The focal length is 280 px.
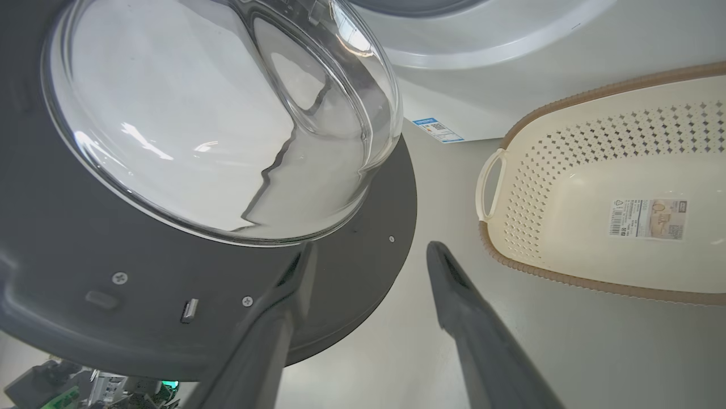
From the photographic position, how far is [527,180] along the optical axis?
428mm

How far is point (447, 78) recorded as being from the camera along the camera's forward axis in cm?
43.8

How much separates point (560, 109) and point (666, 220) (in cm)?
19.4

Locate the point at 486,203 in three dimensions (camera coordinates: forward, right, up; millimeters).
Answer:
(446, 198, 2)

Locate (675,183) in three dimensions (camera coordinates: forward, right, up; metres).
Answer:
(0.347, 0.409, 0.028)

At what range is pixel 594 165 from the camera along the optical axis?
417 millimetres

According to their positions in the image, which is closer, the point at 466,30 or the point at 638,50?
the point at 638,50

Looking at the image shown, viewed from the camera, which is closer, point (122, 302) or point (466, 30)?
point (122, 302)

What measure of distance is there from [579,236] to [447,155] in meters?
0.372

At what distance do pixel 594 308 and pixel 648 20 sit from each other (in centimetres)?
34.5

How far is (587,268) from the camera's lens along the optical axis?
15.45 inches

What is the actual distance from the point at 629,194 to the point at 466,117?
27.6cm

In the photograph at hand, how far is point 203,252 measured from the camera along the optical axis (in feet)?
0.590

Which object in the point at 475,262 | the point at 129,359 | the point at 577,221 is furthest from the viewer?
the point at 475,262

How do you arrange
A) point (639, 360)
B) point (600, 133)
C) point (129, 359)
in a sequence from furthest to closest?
point (600, 133), point (639, 360), point (129, 359)

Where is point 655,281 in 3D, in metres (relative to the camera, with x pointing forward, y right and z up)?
(0.329, 0.361, -0.095)

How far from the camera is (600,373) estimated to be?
1.122ft

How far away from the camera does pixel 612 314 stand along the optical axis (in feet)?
1.171

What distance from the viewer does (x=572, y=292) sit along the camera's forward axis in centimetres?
40.2

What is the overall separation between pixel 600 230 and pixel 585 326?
0.138 meters

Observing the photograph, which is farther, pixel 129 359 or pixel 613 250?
pixel 613 250

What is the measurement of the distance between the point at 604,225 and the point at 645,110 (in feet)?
0.538

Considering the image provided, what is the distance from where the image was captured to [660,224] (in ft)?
1.133
